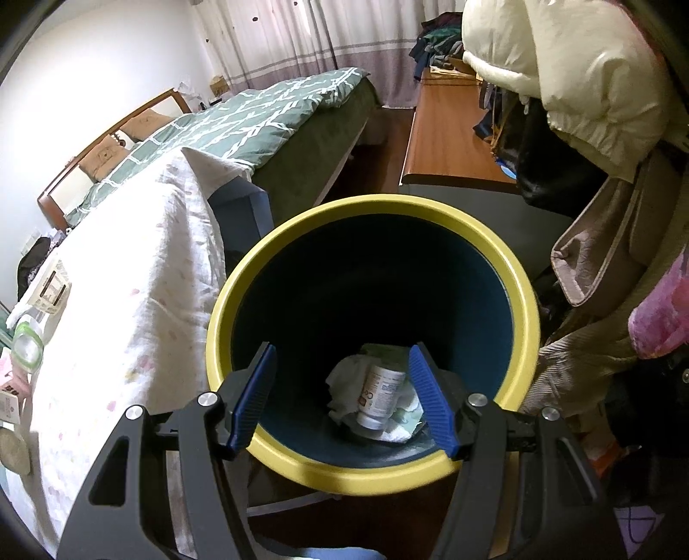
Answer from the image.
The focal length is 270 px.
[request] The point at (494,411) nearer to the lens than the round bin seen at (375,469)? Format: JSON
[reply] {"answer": true}
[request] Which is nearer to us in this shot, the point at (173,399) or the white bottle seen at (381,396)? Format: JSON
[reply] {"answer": "point at (173,399)"}
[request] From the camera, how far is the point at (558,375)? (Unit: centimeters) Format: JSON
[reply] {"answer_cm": 24}
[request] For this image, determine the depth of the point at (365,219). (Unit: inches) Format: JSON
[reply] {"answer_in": 10}
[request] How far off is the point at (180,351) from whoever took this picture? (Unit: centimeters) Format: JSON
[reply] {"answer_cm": 17}
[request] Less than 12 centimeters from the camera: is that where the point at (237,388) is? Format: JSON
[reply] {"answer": true}
